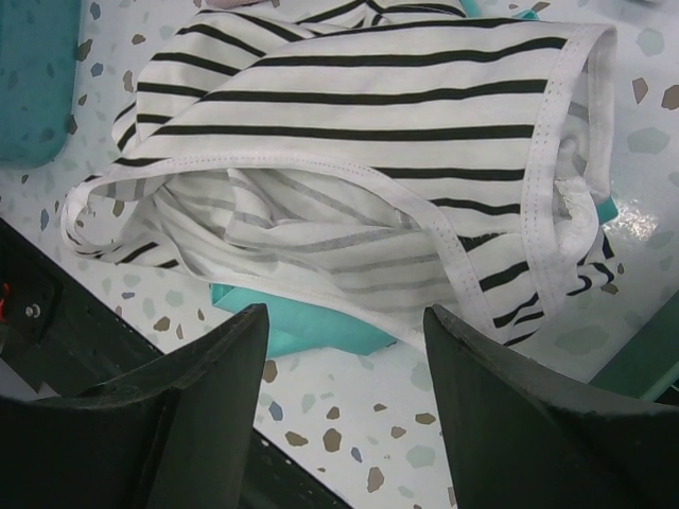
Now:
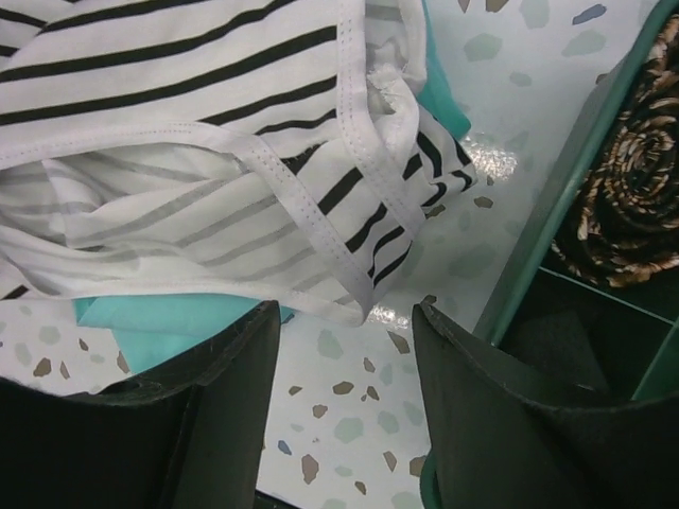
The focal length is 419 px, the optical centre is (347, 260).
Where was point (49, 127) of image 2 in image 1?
[241, 143]
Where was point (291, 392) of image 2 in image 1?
[375, 408]
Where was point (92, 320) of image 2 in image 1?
[226, 305]
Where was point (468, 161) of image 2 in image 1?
[611, 255]
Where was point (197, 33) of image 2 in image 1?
[392, 92]
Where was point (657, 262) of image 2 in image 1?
out of view
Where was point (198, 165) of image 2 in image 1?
[360, 203]
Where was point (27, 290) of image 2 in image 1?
[177, 264]
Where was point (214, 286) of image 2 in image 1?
[342, 306]
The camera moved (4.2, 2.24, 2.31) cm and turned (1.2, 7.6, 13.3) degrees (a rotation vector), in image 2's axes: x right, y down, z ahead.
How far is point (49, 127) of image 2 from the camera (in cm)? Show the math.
Match in image 1: (241, 143)
Lens distortion: small
Corrected for the turn = (241, 143) rotated by (-1.2, -7.6, -13.3) degrees = (156, 182)
Shift in x = 156 − 49 = 107 px
Pixels from centre = 156 − 347 = -191 px
Depth = (focal length × move right − pixels from centre × move ahead) ÷ shift = (419 × 4.2 − (-191) × 2.31) ÷ 107 = (1759.8 − (-441.21)) ÷ 107 = 2201.01 ÷ 107 = 20.6 cm
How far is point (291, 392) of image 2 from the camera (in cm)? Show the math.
Match in image 1: (375, 408)
Lens distortion: small
Corrected for the turn = (375, 408) rotated by (-1.2, -7.6, -13.3) degrees = (354, 413)
Shift in x = 354 − 291 = 63 px
Pixels from centre = 354 − 347 = 7 px
Depth = (focal length × move right − pixels from centre × move ahead) ÷ shift = (419 × 4.2 − 7 × 2.31) ÷ 63 = (1759.8 − 16.17) ÷ 63 = 1743.63 ÷ 63 = 27.7 cm
